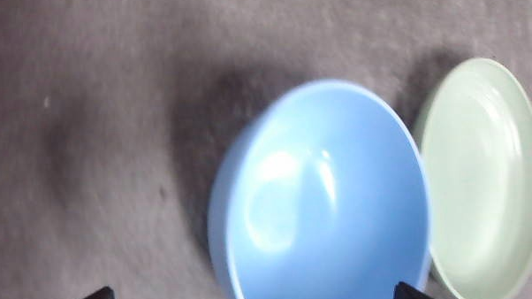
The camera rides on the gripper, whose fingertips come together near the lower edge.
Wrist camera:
1. For alignment with the blue bowl located at (318, 220), what lateral step should the arm take? Roughly is fine.
4 cm to the right
2. fingertips to the blue bowl located at (318, 220), forward component along the approach axis only? Roughly is fine.
roughly 12 cm
